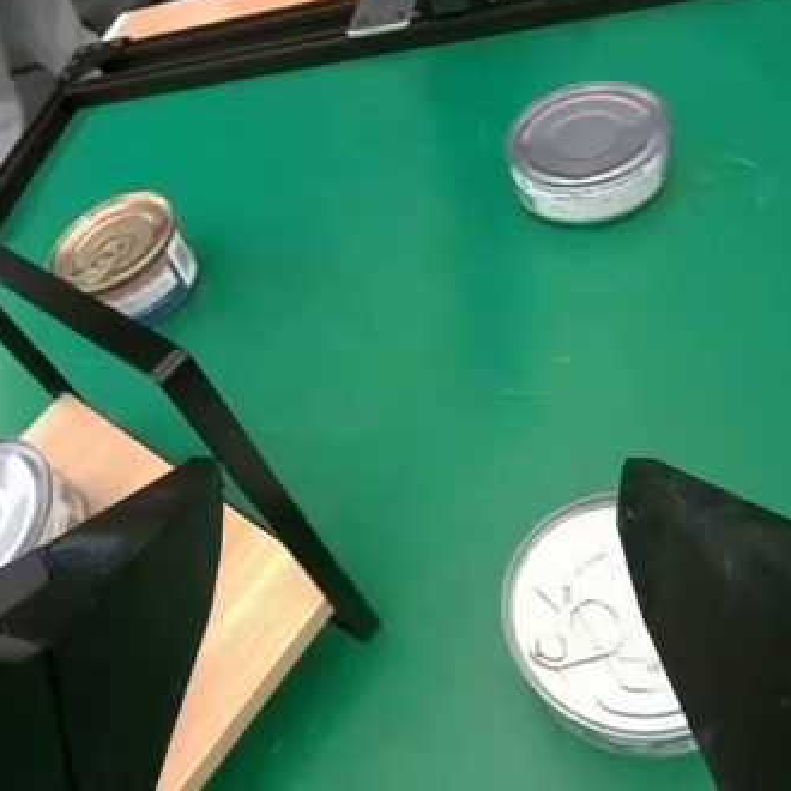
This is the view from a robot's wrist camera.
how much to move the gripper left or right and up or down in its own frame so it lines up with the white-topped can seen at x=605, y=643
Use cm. 7.6 cm to the right, 12.2 cm down.
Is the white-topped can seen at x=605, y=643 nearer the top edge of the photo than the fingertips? No.
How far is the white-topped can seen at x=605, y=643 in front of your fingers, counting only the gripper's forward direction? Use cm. 11.7 cm.
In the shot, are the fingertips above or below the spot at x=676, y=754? Above.
